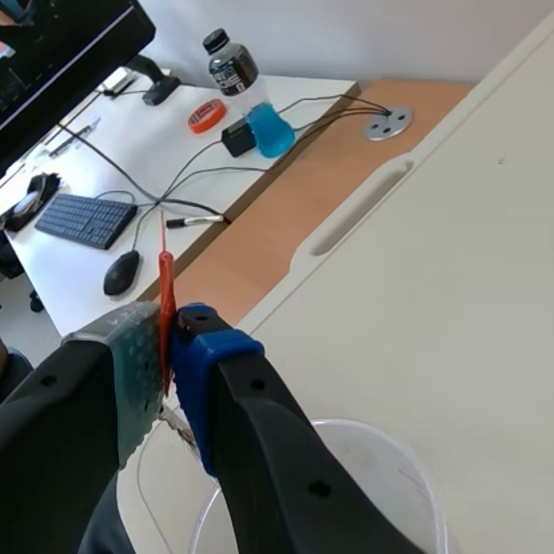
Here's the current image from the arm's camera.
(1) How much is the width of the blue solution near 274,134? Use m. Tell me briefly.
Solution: Edge to edge, the blue solution near 274,134 spans 0.056m.
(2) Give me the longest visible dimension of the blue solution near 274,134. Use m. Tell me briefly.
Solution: Measured end to end, the blue solution near 274,134 is approximately 0.091m.
